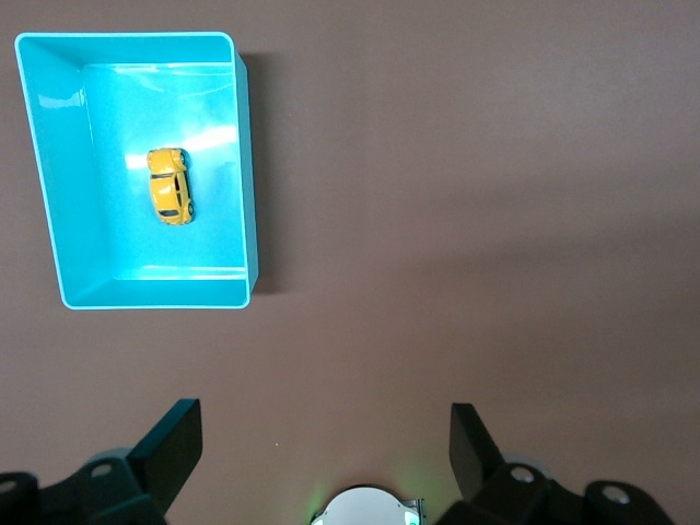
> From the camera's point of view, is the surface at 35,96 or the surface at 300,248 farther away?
The surface at 300,248
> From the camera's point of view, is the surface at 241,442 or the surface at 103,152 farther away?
The surface at 241,442
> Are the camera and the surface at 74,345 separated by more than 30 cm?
Yep
